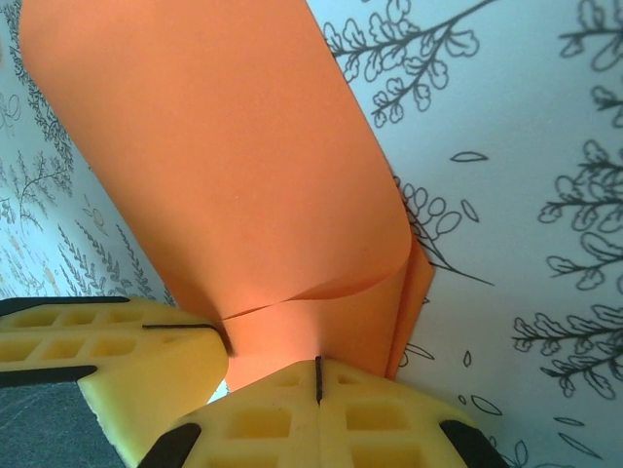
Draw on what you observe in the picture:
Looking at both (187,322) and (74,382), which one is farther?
(187,322)

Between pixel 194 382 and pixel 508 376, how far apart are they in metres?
0.08

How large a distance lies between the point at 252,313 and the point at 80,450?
1.99 inches

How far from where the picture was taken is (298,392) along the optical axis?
7.3 centimetres

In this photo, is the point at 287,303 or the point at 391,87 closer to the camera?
the point at 391,87

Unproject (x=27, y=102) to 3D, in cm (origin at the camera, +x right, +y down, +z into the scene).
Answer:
(-11.7, -5.4, 15.4)

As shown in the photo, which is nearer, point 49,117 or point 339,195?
point 339,195

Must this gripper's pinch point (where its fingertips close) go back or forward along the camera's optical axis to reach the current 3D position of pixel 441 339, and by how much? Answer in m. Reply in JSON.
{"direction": "back", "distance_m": 0.024}

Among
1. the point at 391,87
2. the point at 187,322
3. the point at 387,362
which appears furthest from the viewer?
the point at 187,322

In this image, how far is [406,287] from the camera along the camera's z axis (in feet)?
0.23

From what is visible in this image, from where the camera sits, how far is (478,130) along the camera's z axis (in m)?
0.05

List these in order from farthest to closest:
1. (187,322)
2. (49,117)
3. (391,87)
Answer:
(49,117)
(187,322)
(391,87)

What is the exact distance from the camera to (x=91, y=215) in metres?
0.16

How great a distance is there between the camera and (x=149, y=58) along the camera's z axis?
0.293 feet

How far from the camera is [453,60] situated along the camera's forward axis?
0.05 meters

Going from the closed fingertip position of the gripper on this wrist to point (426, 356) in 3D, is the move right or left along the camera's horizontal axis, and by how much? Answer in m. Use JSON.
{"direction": "right", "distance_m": 0.020}

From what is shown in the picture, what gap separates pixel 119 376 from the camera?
0.09m

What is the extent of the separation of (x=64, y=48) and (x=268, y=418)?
11.6 cm

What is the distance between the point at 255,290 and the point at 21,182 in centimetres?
18.1

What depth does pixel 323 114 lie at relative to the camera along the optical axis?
2.60 inches

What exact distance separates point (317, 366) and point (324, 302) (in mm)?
15

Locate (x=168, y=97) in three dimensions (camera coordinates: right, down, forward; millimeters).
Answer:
(-35, -33, 90)

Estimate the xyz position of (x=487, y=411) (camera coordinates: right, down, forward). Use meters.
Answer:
(0.031, 0.032, 0.068)

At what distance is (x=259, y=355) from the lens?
0.11m

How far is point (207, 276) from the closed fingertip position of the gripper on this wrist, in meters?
0.04

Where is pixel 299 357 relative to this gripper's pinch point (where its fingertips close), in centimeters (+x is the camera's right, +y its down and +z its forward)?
(-0.5, -0.4, 0.5)

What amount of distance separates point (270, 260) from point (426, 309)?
3.8 centimetres
